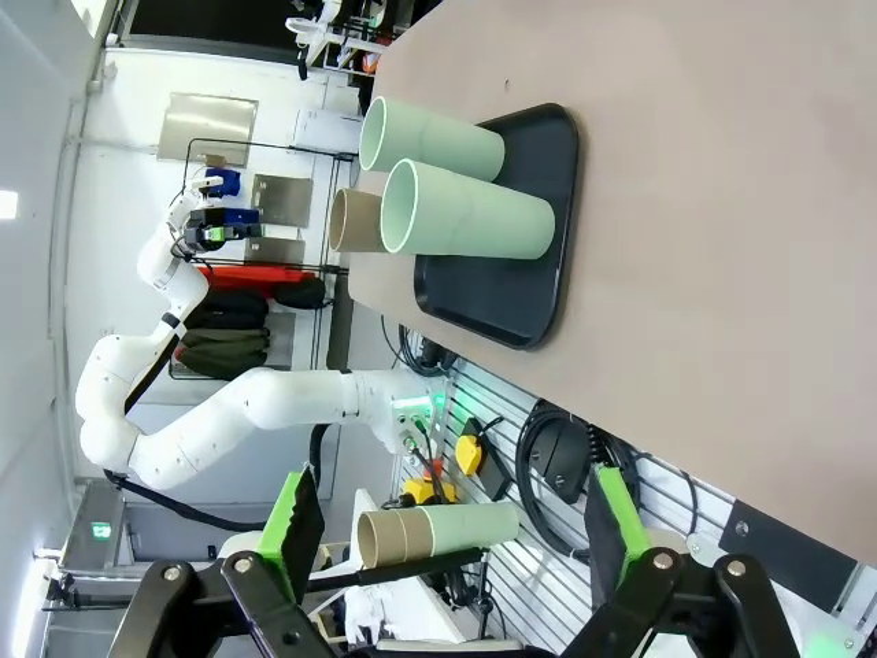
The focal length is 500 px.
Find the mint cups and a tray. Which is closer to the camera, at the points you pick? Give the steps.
Mint cups: pixel (467, 211), depth ≈ 43.2 cm
Tray: pixel (550, 150), depth ≈ 49.0 cm
Compare the depths: 43.2 < 49.0
Answer: mint cups
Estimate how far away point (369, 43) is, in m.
2.842
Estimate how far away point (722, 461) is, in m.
0.307
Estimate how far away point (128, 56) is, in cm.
314.0
